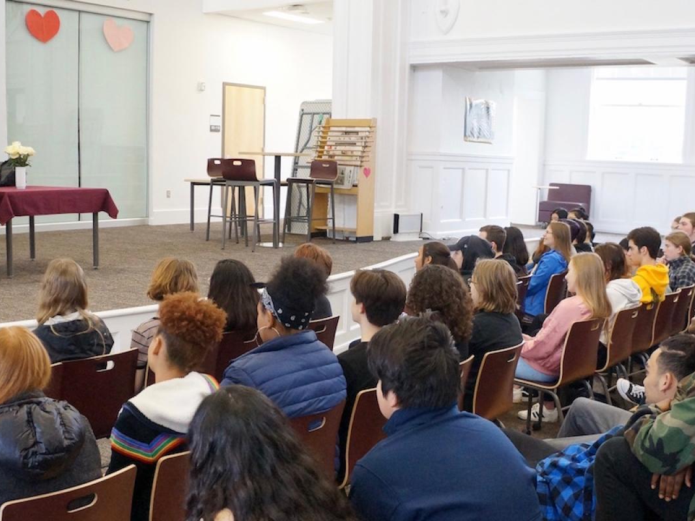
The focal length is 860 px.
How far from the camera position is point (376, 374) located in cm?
194

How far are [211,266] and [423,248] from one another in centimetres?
407

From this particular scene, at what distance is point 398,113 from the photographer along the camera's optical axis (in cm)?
1138

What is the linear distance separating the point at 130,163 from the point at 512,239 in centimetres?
741

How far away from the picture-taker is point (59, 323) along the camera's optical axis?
3244 mm

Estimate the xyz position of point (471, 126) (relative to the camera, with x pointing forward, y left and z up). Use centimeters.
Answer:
(1208, -173, 186)

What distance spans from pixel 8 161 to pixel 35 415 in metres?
6.35

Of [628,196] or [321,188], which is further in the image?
[628,196]

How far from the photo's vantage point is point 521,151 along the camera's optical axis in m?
14.8

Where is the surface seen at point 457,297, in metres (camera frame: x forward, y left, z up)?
(3.27, -0.41, -0.14)

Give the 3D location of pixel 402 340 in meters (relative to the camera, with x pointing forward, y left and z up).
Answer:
(1.89, -0.12, -0.18)

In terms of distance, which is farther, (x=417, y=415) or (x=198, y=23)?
(x=198, y=23)

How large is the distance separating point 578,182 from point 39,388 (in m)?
13.2

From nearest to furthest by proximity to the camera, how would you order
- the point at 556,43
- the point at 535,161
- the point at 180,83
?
the point at 556,43, the point at 180,83, the point at 535,161

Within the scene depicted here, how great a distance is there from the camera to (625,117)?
1425cm

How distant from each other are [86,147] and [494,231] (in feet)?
23.8

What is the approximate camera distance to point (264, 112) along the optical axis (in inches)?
545

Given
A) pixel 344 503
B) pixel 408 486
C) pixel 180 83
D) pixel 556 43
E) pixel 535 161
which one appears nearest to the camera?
pixel 344 503

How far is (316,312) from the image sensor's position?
422 cm

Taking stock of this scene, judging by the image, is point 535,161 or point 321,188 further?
point 535,161

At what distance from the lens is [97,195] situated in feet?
24.8

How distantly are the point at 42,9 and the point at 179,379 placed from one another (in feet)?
31.7

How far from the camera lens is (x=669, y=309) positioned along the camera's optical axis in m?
5.12
